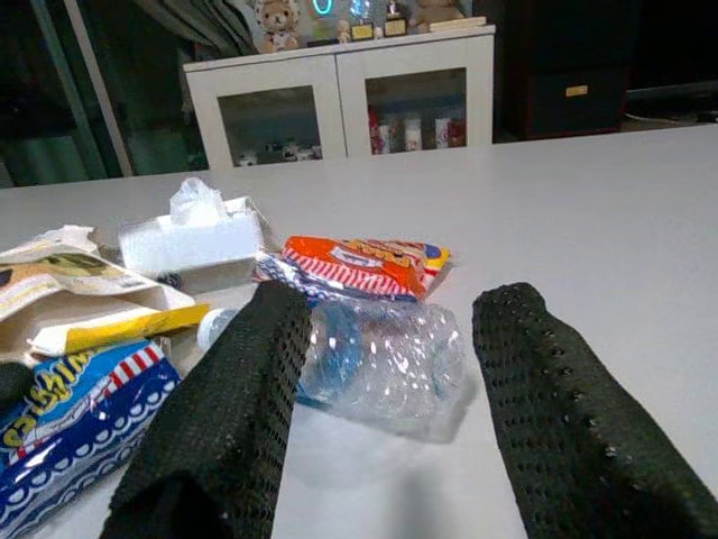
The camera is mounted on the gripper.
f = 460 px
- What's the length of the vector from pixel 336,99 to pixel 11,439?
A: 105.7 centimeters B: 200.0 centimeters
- A
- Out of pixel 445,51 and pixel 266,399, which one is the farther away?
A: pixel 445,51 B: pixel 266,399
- A
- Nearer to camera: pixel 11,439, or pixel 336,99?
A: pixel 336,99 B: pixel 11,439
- B
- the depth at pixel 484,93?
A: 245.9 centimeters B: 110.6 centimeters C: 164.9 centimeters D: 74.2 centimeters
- B
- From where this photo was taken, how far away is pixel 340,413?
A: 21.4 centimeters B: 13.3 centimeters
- A
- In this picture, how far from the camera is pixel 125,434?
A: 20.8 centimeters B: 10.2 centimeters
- A
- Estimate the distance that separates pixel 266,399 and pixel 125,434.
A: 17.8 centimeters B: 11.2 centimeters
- A
